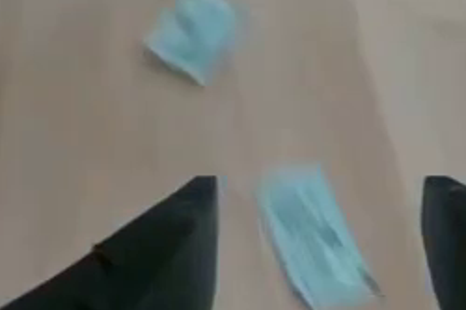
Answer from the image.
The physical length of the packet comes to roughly 2.6 inches.
